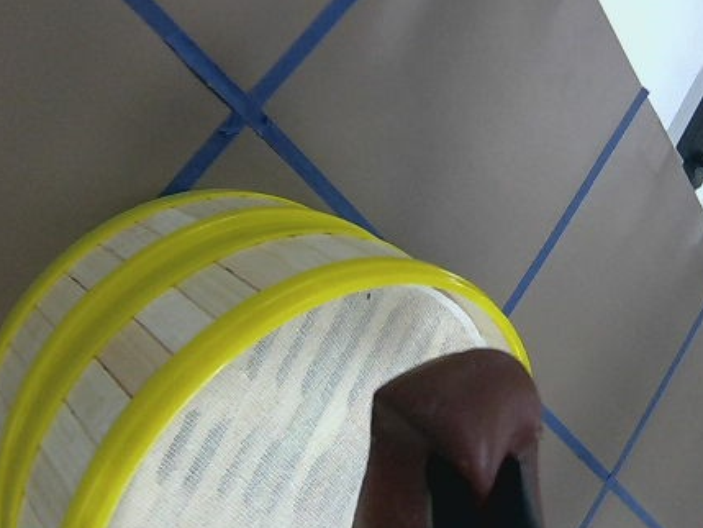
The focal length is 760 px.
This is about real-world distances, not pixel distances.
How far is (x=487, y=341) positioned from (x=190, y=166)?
16.5 centimetres

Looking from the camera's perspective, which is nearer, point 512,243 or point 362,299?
point 362,299

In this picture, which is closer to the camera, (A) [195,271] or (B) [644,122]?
(A) [195,271]

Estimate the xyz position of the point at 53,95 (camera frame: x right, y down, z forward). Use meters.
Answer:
(-0.124, -0.071, 0.326)

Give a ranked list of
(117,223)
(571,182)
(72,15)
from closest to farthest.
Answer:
(72,15) → (117,223) → (571,182)

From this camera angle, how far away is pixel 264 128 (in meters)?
0.386

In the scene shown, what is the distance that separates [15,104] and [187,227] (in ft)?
0.281

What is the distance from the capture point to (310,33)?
0.388 meters

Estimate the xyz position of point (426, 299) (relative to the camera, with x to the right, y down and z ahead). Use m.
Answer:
(0.034, 0.016, 0.345)

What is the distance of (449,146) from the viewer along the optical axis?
0.460m

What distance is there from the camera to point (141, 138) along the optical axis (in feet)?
1.155

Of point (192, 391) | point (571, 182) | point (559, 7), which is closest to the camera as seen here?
point (192, 391)

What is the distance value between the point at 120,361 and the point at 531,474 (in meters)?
0.164

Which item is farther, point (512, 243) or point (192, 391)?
point (512, 243)

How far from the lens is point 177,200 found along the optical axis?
0.358 m

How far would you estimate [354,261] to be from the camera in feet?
0.947

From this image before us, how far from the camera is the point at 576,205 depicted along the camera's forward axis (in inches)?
21.37

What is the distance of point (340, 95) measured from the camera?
15.99 inches

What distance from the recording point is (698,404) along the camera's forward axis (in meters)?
0.723

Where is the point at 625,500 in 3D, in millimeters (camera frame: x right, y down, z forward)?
(248, 215, 679)

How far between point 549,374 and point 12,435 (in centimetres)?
39.0

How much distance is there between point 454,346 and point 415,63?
0.169m

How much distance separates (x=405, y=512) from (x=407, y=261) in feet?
0.494
